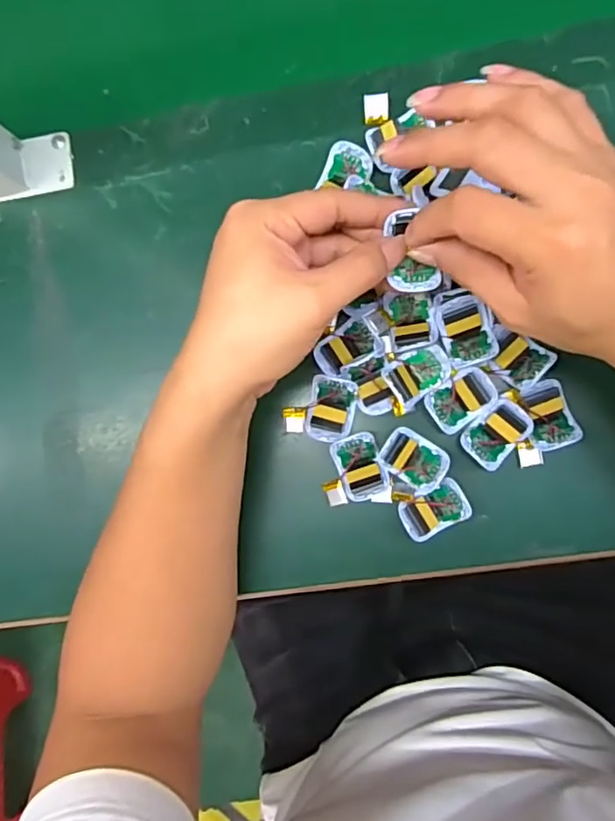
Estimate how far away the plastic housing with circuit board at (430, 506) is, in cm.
37.3
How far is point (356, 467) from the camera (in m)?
0.371
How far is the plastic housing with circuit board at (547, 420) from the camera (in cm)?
36.3
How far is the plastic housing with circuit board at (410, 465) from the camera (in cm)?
37.2
